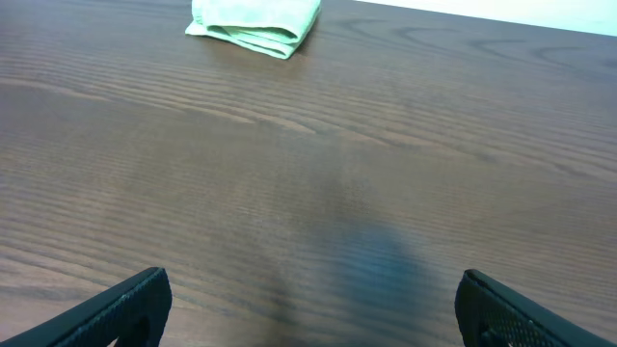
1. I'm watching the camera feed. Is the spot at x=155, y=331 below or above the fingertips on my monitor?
In the picture, the spot at x=155, y=331 is below the fingertips.
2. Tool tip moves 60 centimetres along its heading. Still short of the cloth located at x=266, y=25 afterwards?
No
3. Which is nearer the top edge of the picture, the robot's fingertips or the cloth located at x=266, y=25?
The cloth located at x=266, y=25 is closer to the top edge than the robot's fingertips.
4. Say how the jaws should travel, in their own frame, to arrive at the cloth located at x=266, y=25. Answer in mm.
Go 55 millimetres left, 68 millimetres up and 352 millimetres forward.
